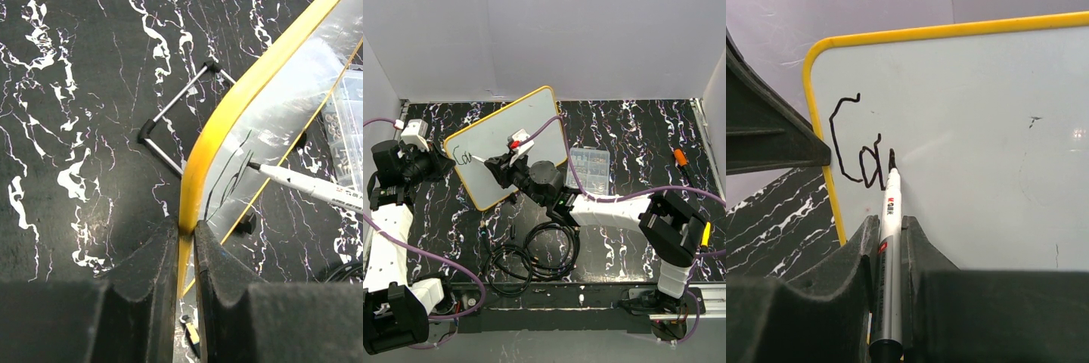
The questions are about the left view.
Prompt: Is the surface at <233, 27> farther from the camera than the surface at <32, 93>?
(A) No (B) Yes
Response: B

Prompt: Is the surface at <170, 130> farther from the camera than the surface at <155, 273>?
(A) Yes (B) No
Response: A

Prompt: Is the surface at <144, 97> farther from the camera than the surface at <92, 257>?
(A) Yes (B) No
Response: A

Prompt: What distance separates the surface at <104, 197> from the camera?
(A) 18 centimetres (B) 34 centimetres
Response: B

